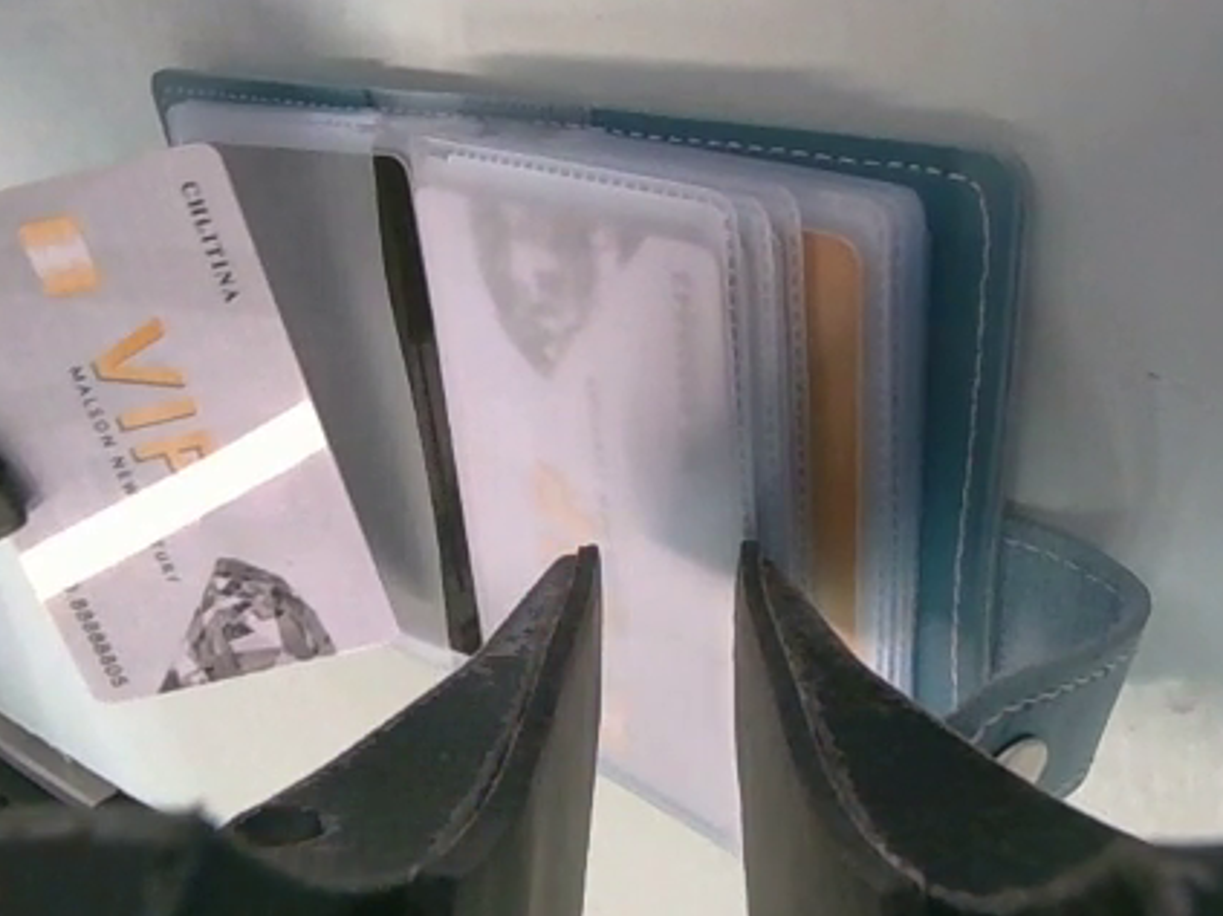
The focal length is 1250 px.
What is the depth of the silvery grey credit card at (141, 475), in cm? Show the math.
Real span ≈ 8.3 cm
Edge pixels: (46, 183), (208, 681)
Span in the image = √((208 - 46)² + (681 - 183)²) = 524 px
Depth = focal length · real span / span in the image = 1250 · 8.3 / 524 = 19.8 cm
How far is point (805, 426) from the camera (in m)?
0.140
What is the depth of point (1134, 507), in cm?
13.1
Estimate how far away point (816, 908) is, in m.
0.073
